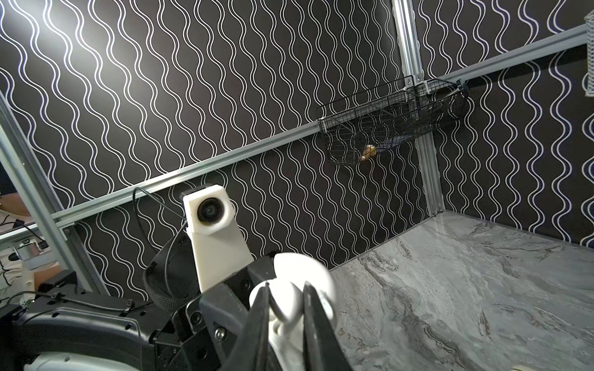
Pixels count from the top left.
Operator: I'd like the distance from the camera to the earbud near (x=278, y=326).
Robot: Estimated at 86 mm.
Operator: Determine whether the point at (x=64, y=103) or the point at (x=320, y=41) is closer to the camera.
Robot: Closer: the point at (x=64, y=103)
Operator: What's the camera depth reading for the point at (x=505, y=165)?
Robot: About 541 mm from the camera.
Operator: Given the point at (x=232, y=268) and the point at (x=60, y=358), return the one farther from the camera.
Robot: It's the point at (x=60, y=358).
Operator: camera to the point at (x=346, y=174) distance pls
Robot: I'd say 658 mm.
